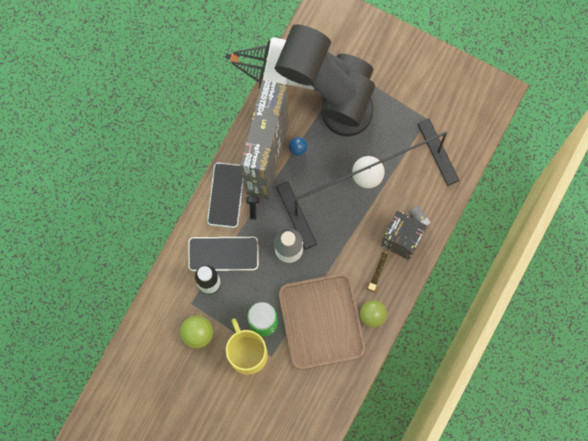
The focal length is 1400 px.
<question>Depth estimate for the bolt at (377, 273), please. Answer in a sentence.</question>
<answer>The depth at the bolt at (377, 273) is 10.3 feet.</answer>
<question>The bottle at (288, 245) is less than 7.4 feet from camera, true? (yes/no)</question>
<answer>no</answer>
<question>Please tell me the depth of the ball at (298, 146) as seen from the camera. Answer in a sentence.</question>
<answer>The depth at the ball at (298, 146) is 10.4 feet.</answer>
